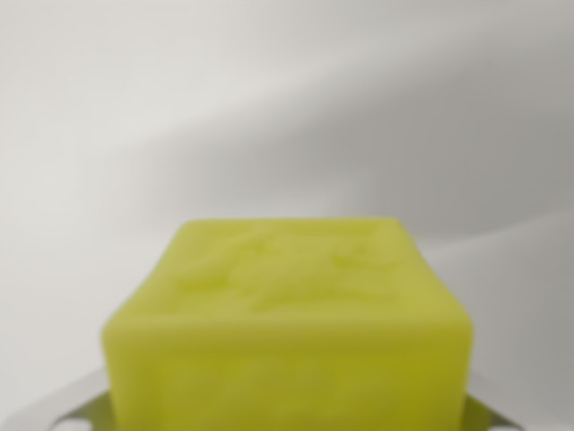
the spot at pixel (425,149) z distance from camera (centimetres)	19.3
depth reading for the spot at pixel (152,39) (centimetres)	18.1
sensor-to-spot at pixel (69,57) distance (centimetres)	18.4
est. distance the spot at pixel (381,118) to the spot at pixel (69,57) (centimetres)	12.9
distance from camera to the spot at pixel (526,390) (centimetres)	22.7
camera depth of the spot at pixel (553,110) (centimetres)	18.8
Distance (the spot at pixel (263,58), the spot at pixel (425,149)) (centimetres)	7.7
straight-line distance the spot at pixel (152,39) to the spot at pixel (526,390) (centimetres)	23.7
